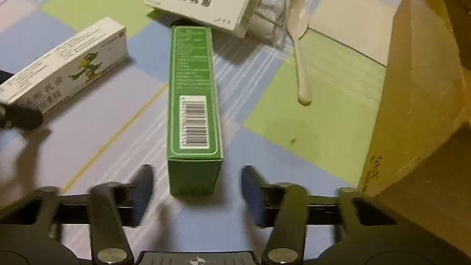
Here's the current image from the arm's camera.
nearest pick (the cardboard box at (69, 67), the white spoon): cardboard box
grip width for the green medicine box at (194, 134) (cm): 2.9
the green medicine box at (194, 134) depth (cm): 16.2
